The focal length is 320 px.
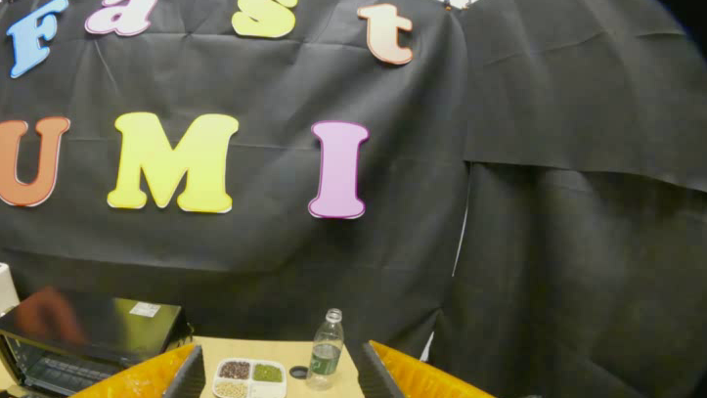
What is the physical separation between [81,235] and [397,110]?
1053 mm

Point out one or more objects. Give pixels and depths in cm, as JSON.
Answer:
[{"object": "oven", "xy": [84, 339], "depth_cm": 31.3}, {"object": "divided dish", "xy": [250, 378], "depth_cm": 55.1}, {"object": "bottle", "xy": [325, 349], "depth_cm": 56.7}]

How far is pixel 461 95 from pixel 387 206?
58.7 cm

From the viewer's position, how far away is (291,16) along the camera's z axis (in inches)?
36.64

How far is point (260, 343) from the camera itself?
0.717 m

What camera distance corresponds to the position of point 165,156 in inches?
29.58

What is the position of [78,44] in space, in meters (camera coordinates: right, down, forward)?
(-0.803, -0.607, 0.592)

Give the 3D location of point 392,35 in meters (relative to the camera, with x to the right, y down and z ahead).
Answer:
(0.192, -0.724, 1.089)

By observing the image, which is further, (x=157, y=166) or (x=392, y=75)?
(x=392, y=75)

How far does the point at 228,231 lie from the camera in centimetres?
80.7

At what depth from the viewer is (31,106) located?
523mm

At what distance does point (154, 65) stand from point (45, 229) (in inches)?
25.53

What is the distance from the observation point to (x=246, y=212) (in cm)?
83.2

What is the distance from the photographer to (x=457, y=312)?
0.962 meters

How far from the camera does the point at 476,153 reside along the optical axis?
1.030 metres

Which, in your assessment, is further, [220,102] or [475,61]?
[475,61]

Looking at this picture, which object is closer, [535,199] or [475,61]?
[535,199]

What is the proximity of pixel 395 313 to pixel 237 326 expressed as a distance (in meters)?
0.516
